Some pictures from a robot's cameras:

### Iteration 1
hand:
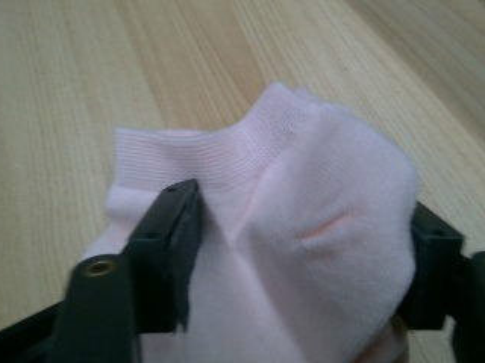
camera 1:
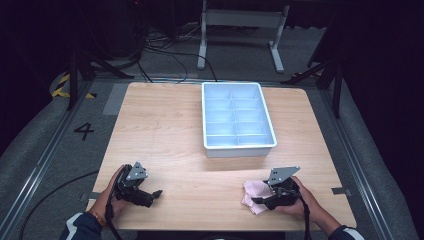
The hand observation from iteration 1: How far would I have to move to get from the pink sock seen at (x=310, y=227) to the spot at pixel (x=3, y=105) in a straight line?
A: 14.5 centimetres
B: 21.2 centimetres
A

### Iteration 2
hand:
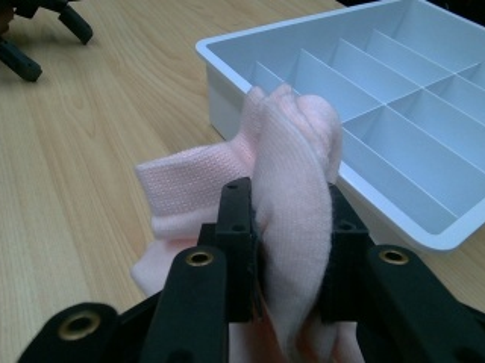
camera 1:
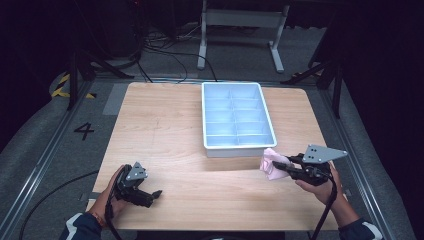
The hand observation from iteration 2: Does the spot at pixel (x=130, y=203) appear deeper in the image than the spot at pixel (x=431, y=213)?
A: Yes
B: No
A
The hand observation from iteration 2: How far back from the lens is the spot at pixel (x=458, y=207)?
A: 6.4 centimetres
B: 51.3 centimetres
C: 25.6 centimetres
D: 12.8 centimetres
C
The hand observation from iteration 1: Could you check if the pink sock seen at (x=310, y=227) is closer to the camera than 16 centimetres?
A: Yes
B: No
A
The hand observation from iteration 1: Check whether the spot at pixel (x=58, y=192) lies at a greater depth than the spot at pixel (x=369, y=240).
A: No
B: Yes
B
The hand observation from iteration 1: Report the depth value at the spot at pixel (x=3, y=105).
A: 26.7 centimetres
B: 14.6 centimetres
B
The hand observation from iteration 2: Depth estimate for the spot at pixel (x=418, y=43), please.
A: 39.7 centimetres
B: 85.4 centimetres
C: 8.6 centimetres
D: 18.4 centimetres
A
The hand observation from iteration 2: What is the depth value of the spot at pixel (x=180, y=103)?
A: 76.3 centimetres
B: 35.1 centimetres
B
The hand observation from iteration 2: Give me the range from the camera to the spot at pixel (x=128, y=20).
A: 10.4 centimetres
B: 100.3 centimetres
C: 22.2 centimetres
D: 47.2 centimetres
D
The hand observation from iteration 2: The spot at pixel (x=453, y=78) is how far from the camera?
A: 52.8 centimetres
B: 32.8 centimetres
B
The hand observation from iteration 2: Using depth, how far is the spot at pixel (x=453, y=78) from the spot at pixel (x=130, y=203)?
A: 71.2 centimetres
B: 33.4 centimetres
B
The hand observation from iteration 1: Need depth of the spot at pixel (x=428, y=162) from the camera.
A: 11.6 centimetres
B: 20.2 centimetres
A
